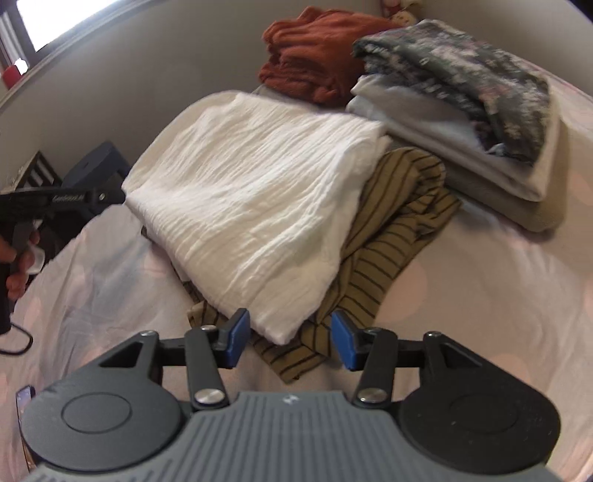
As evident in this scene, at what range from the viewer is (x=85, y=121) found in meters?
0.795

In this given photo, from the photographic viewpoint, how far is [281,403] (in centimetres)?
5.4

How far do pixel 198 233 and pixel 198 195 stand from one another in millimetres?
57

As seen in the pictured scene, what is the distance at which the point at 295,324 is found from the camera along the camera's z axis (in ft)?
0.587

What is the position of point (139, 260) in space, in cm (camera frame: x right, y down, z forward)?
(-20.8, 1.5, 33.5)

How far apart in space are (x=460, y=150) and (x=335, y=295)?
0.198 meters

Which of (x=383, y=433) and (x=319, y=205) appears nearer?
(x=383, y=433)

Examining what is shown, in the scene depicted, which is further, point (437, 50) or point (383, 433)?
point (437, 50)

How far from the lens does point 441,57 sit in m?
0.213

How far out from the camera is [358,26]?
1.026 feet

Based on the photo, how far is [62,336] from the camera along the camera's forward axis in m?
0.294

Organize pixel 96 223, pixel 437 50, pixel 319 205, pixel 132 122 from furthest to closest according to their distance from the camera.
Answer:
pixel 132 122
pixel 96 223
pixel 437 50
pixel 319 205

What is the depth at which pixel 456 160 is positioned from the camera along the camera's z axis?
24.5 centimetres

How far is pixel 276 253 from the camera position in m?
0.187

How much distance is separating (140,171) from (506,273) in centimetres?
43.3

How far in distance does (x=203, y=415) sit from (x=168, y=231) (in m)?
0.183

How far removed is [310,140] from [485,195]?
19.6 cm

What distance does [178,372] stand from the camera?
23.5 cm

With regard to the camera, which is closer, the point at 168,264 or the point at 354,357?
the point at 354,357

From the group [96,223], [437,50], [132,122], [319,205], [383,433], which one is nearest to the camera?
[383,433]

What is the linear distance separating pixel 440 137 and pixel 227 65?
1183mm

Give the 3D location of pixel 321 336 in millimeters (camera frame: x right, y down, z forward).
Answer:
(22, 67, 203)

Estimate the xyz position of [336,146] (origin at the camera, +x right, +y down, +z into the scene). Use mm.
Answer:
(38, -88, 224)
